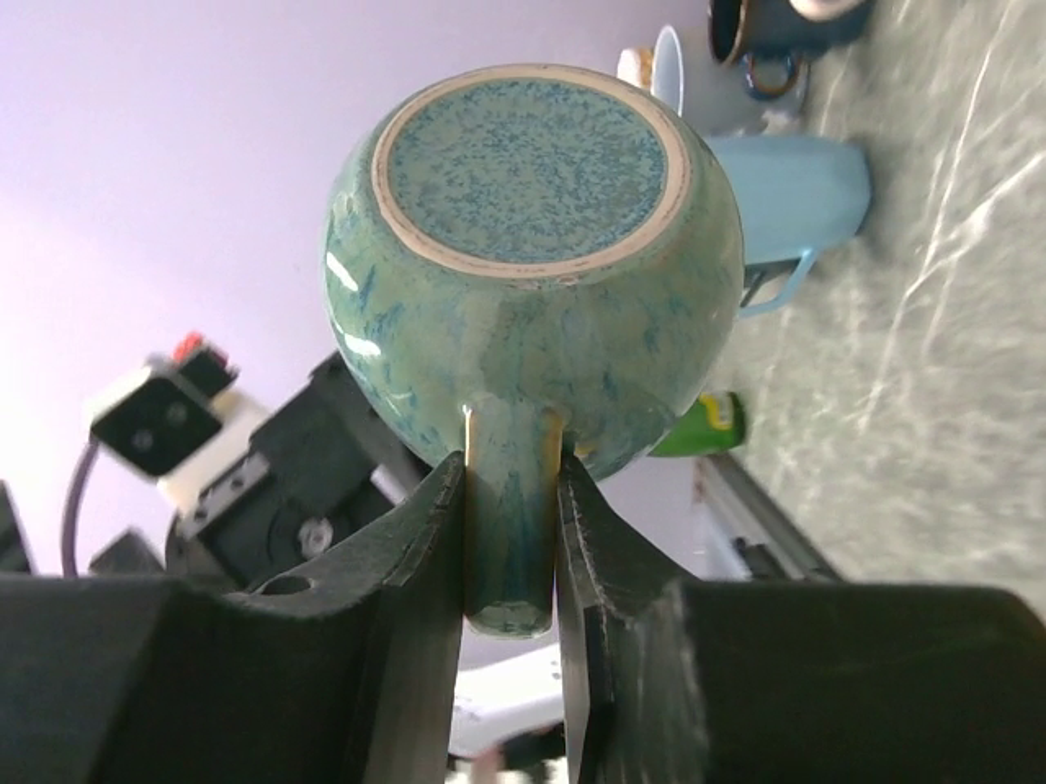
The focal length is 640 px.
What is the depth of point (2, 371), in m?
0.74
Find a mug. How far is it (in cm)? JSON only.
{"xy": [535, 270], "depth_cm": 12.6}
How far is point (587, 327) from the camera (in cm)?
12.4
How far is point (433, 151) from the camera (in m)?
0.14
